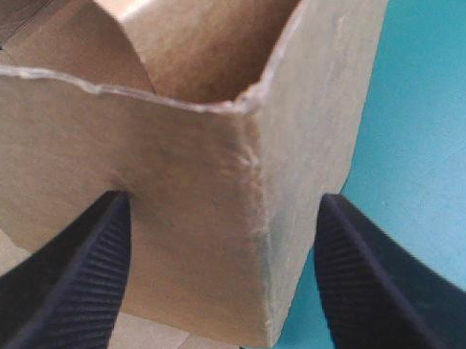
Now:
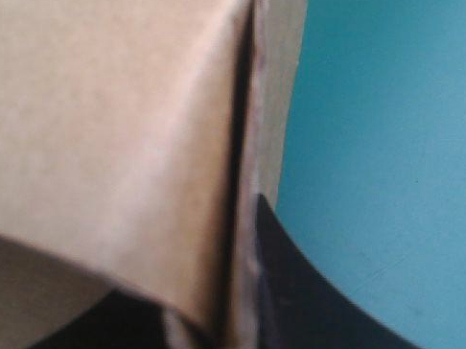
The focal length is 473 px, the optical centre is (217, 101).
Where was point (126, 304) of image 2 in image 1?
on the gripper
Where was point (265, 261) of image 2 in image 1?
on the gripper
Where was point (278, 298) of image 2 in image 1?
on the gripper
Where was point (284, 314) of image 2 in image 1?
on the gripper
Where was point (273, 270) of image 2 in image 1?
on the gripper
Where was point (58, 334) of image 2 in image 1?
on the gripper
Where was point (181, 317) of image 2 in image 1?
on the gripper
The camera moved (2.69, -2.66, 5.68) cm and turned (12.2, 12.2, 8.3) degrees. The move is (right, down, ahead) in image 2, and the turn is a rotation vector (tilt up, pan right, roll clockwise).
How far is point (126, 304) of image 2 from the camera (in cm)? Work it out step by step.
Same point in image 1: it moves with the camera, so can't triangulate
Depth by eye ≈ 7.2 cm
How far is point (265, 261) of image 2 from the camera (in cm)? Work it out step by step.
Same point in image 1: it moves with the camera, so can't triangulate
Depth by eye ≈ 8.6 cm
